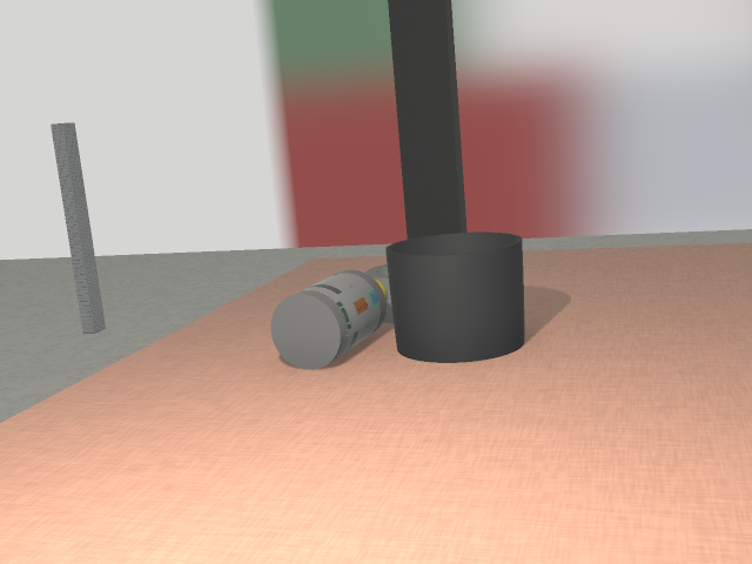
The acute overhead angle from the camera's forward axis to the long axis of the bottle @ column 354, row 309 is 23 degrees.
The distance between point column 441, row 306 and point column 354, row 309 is 8.5 cm.
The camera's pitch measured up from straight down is 79 degrees.
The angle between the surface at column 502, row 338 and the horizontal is 88 degrees.
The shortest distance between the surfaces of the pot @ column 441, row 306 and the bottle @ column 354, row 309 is 1.7 cm.
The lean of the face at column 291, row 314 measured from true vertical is 0 degrees.
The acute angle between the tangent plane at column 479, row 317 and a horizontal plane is 88 degrees.
